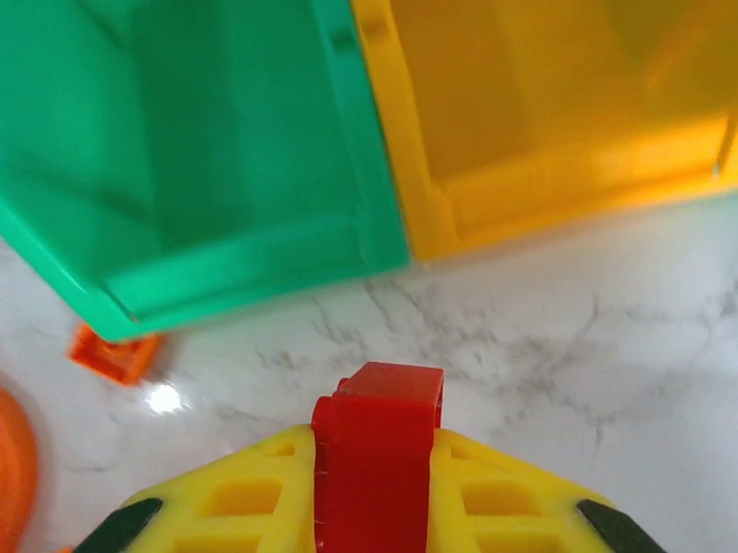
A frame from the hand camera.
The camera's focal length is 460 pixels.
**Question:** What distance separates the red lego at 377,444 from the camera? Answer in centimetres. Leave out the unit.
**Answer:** 8.1

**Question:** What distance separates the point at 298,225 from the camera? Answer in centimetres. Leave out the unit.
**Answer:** 15.5

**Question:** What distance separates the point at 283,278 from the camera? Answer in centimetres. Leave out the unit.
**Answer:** 16.6

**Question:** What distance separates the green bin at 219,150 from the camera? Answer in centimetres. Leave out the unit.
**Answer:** 20.8

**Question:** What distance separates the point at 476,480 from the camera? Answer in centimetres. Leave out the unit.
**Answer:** 6.9

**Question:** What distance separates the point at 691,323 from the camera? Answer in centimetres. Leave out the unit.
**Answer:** 17.5

